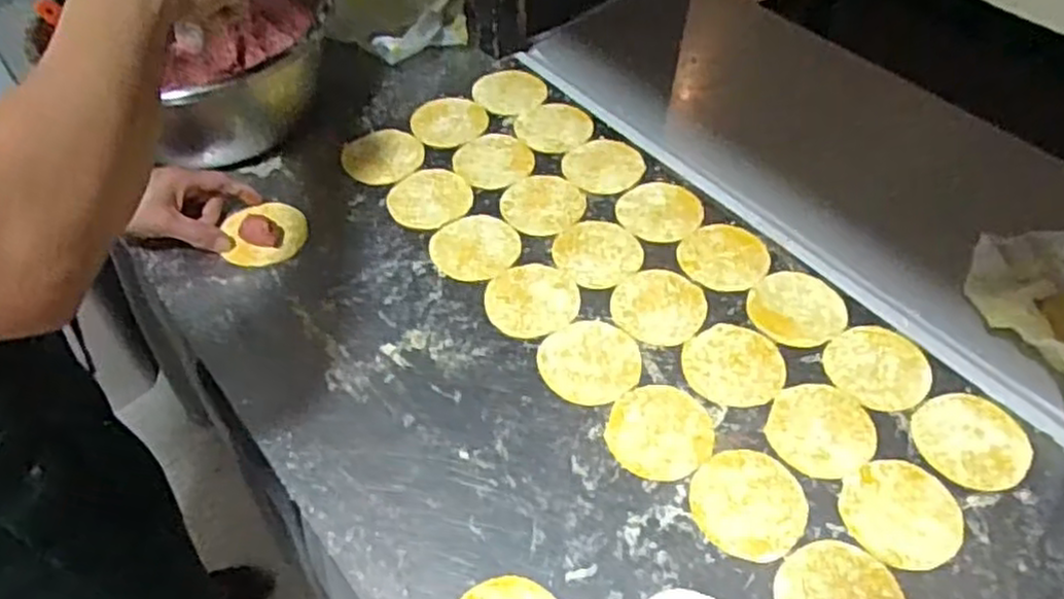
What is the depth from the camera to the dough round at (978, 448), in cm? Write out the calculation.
Opposite edges: (912, 440), (1030, 441)
Real span across the view ≈ 9.2 cm
Span in the image = √((1030 - 912)² + (441 - 440)²) = 118 px
Focal length ≈ 770 px
Depth = focal length × real span / span in the image = 770 × 9.2 / 118 = 60.0 cm
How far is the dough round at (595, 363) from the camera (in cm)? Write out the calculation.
Opposite edges: (535, 361), (642, 361)
Real span across the view ≈ 8.9 cm
Span in the image = 642 - 535 = 107 px
Depth = focal length × real span / span in the image = 770 × 8.9 / 107 = 64.0 cm
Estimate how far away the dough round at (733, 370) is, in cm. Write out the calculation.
Opposite edges: (680, 365), (786, 365)
Real span across the view ≈ 8.8 cm
Span in the image = 786 - 680 = 106 px
Depth = focal length × real span / span in the image = 770 × 8.8 / 106 = 63.9 cm
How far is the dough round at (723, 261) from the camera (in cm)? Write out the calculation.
Opposite edges: (676, 258), (771, 258)
Real span across the view ≈ 8.9 cm
Span in the image = 771 - 676 = 95 px
Depth = focal length × real span / span in the image = 770 × 8.9 / 95 = 72.1 cm
